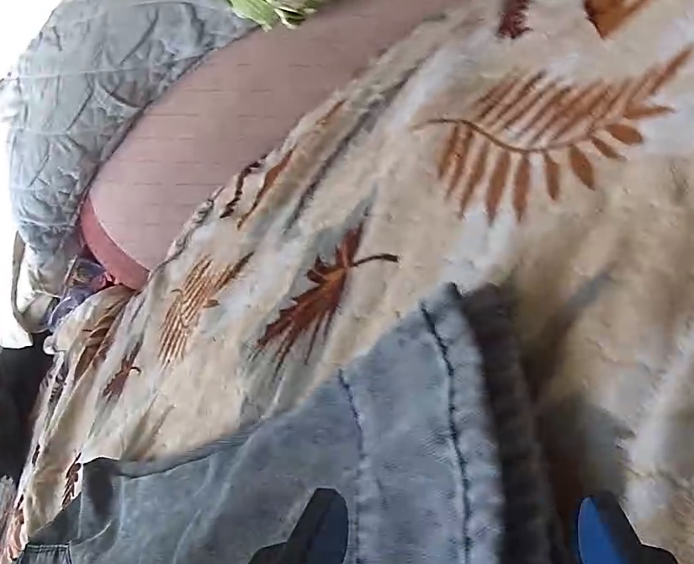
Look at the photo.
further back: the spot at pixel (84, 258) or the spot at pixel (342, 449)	The spot at pixel (84, 258)
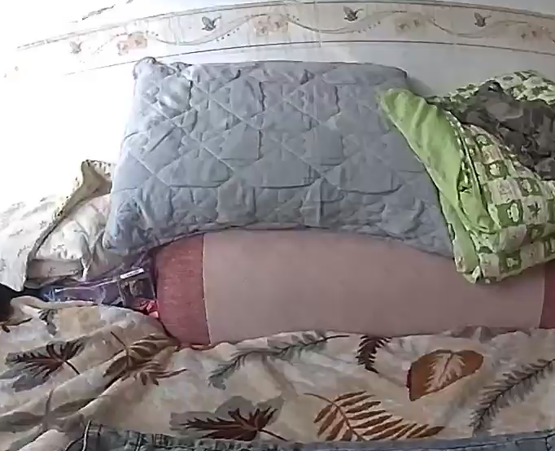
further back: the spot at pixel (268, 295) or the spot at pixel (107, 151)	The spot at pixel (107, 151)
